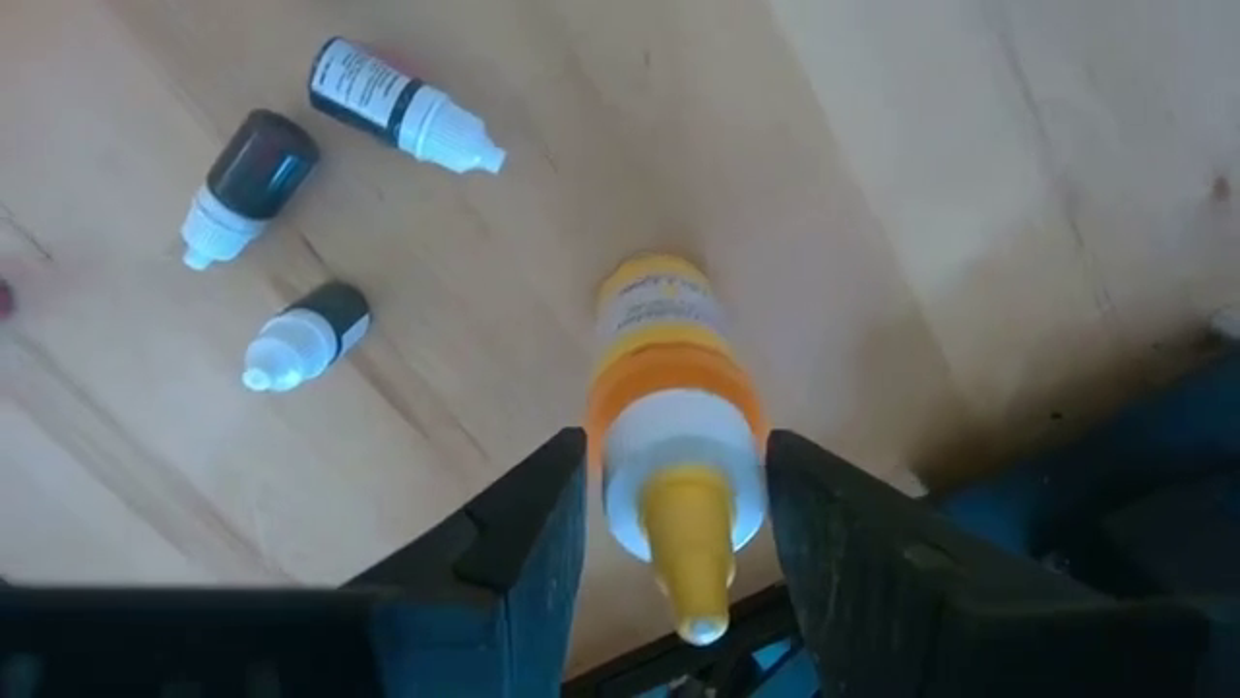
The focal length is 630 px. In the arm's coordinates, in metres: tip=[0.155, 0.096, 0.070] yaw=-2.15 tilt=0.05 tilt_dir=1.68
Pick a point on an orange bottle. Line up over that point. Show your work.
Orange bottle: pixel (659, 419)
Going straight down, the gripper lands at: (681, 455)
Gap right in the image ≈ -0.004 m
Gap up in the image ≈ 0.009 m
Image right, in the arm's axes = (cos(yaw), sin(yaw)) = (cos(-2.15), sin(-2.15)) = (-0.547, -0.837)
Image up, in the arm's axes = (-sin(yaw), cos(yaw)) = (0.837, -0.547)
Move = gap right * image right + gap up * image up = -0.004 * (-0.547, -0.837) + 0.009 * (0.837, -0.547) = (0.010, -0.002) m
Goal = tip + move = (0.155, 0.096) + (0.010, -0.002) = (0.165, 0.094) m
Length of the move = sqrt(0.010^2 + (-0.002)^2) = 0.010 m
Lined up to begin with (within 0.02 m)? 0.010 < 0.02, so yes
